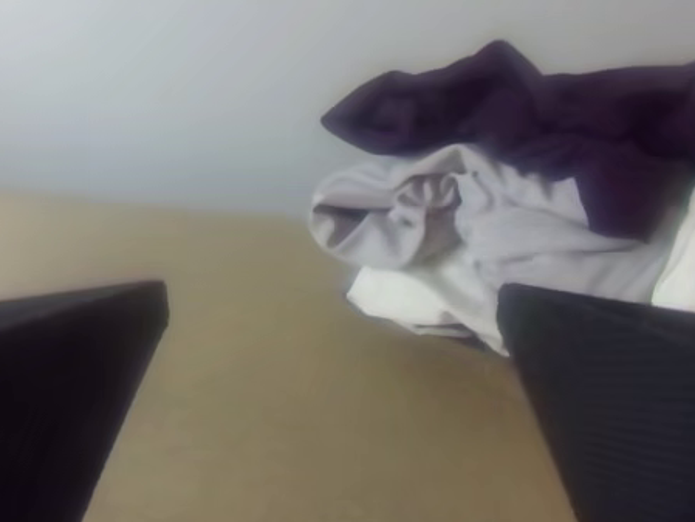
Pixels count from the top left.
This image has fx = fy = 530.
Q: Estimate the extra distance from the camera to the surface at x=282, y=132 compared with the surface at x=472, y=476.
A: 39.3 cm.
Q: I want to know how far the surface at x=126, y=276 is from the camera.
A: 43.9 cm.
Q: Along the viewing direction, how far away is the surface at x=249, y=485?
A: 25.6 cm.
